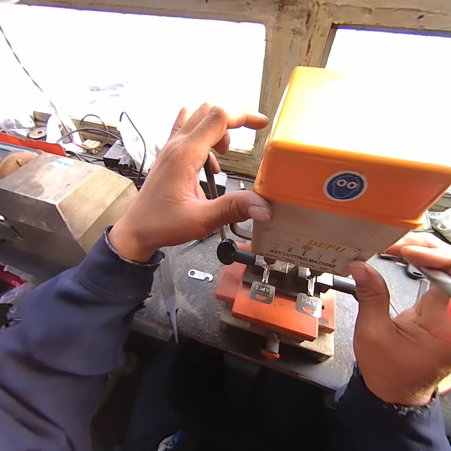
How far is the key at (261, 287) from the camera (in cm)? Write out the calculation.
Endpoints: (269, 264), (259, 301)
Actual size ≈ 4.7 cm
Apparent size = √((269 - 259)² + (301 - 264)²) = 38 px
Focal length ≈ 220 px
Depth = focal length × actual size / apparent size = 220 × 4.7 / 38 = 27.2 cm
